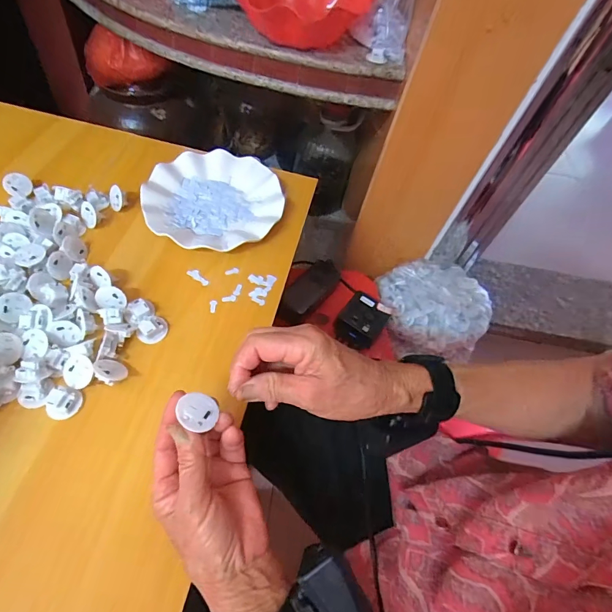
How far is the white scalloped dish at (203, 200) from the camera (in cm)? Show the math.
Opposite edges: (139, 198), (285, 198)
Physical size ~ 19.6 cm
Size in pixels = 285 - 139 = 146 px
Focal length ~ 400 px
Distance = focal length * physical size / size in pixels = 400 * 19.6 / 146 = 53.7 cm
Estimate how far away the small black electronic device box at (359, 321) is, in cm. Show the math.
Opposite edges: (375, 299), (346, 345)
Physical size ~ 9.7 cm
Size in pixels = sqrt((375 - 346)**2 + (345 - 299)**2) = 54 px
Distance = focal length * physical size / size in pixels = 400 * 9.7 / 54 = 71.9 cm
